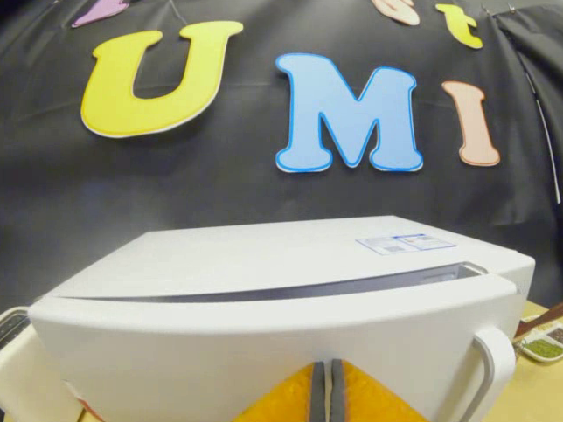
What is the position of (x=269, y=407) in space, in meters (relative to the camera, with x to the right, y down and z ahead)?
(-0.009, 0.090, 0.087)

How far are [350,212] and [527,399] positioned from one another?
0.56m

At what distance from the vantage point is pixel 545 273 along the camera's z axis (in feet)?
2.18

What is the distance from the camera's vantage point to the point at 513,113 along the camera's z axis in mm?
696

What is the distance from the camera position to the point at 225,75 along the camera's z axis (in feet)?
1.68

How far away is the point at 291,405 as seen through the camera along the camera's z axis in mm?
89

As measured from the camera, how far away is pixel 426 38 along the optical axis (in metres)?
0.63

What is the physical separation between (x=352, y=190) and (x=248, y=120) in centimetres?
28.0

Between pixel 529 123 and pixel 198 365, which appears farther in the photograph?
pixel 529 123

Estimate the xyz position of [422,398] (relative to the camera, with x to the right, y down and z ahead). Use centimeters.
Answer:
(9.7, 15.4, 13.9)

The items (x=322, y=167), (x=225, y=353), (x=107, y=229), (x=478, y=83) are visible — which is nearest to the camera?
(x=225, y=353)

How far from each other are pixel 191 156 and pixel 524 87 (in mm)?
1241

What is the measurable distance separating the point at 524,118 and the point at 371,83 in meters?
0.69

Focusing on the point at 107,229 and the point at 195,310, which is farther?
the point at 107,229

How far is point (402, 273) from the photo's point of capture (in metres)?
0.19

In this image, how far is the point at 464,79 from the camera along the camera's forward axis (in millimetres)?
655

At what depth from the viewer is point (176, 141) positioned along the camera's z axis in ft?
1.63

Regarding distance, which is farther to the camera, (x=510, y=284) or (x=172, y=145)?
(x=172, y=145)

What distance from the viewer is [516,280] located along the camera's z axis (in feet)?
0.57

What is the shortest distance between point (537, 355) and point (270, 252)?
526 mm

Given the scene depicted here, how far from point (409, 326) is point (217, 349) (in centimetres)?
10.7

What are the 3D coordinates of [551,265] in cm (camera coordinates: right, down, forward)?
(101.2, 20.4, 67.0)

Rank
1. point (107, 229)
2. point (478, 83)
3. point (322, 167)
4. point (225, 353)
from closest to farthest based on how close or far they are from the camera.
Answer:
point (225, 353) < point (107, 229) < point (322, 167) < point (478, 83)
